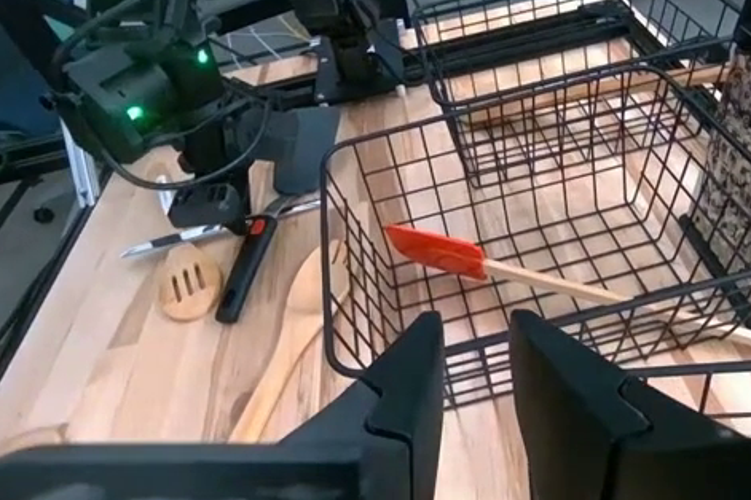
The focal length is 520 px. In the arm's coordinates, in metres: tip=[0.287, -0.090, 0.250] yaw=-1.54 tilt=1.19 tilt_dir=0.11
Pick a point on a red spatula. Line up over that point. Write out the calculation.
Red spatula: at (447, 253)
Where the gripper would land: below the picture
Error right in the picture ≈ -0.040 m
Error up in the picture ≈ 0.228 m
Picture right, in the arm's axes = (cos(yaw), sin(yaw)) = (cos(-1.54), sin(-1.54)) = (0.031, -1.000)
Picture up, in the arm's axes = (-sin(yaw), cos(yaw)) = (1.000, 0.031)
Move = error right × picture right + error up × picture up = -0.040 × (0.031, -1.000) + 0.228 × (1.000, 0.031) = (0.227, 0.047) m
Target = tip + move = (0.287, -0.090) + (0.227, 0.047) = (0.514, -0.043) m
Distance to move = √(0.227² + 0.047²) = 0.232 m
Lined up before moving (within 0.02 m)? 0.232 ≥ 0.02, so no
